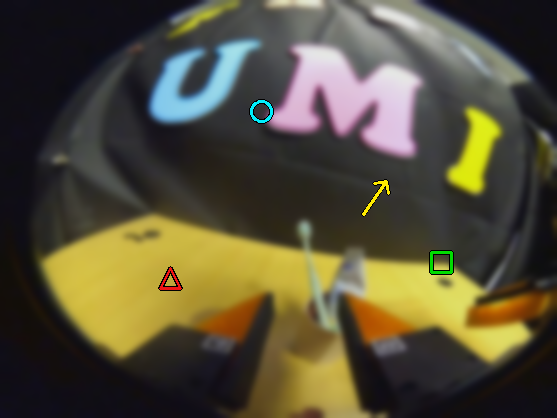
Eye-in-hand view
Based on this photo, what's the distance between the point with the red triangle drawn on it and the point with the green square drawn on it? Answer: ~780 mm
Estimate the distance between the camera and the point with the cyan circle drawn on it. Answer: ~370 mm
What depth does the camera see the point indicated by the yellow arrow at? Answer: ~385 mm
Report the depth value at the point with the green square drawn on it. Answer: ~433 mm
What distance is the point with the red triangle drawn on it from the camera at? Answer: ~282 mm
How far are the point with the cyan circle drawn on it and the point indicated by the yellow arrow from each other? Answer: ~353 mm
